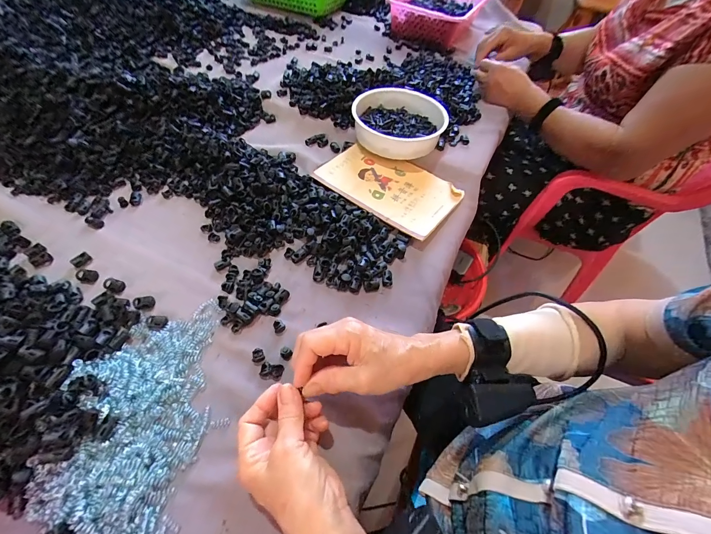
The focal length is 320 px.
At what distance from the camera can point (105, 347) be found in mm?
320

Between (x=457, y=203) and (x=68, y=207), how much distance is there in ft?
1.854

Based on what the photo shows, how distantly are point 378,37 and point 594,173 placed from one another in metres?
0.630

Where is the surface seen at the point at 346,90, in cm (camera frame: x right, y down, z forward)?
(-1.7, -33.4, 59.9)

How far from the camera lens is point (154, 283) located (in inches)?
15.03

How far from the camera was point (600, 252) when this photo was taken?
2.595 ft

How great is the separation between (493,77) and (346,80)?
0.306 m

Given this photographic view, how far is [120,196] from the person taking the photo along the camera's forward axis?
1.477 feet

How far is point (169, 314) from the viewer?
1.180ft

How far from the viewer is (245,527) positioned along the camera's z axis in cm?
25.9

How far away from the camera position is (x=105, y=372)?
0.305 m

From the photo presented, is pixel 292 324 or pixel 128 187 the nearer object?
pixel 292 324

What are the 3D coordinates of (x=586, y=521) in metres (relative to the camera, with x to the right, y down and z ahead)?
(0.143, 0.158, 0.196)

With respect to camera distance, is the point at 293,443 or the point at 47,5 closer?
the point at 293,443

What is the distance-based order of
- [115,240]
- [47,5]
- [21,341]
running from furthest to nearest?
[47,5] → [115,240] → [21,341]

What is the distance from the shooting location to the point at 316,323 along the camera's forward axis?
1.226 feet

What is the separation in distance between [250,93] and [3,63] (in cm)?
35.7

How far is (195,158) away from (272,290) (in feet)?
0.864

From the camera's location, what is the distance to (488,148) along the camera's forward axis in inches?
23.03

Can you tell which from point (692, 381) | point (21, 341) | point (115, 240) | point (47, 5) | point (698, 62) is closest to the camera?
point (692, 381)

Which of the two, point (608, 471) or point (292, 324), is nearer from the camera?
point (608, 471)

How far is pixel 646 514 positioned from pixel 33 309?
52.9 centimetres

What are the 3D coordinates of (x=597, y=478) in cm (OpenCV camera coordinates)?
(15.9, 14.0, 20.8)
